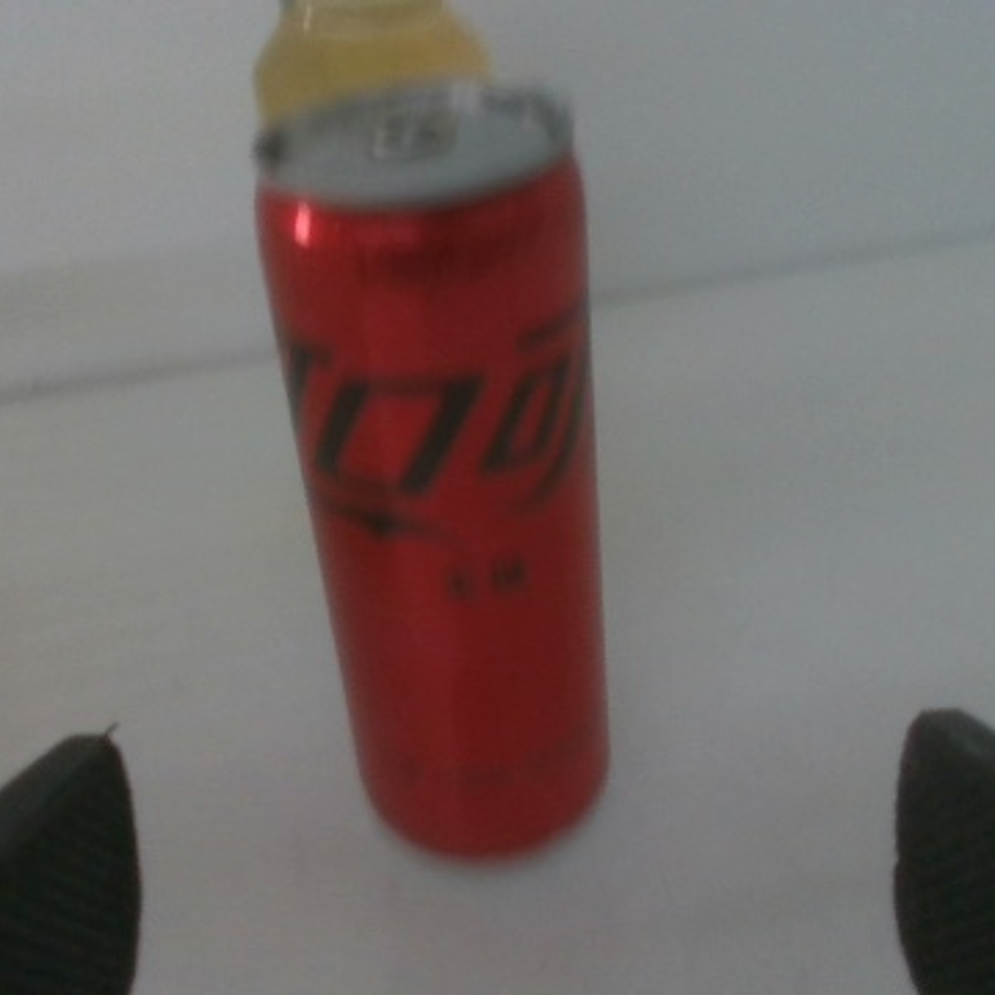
The left/right displacement of the red can at (424, 211) relative to the tool tip is 0.4 in left.
The red can at (424, 211) is at a depth of 7.3 in.
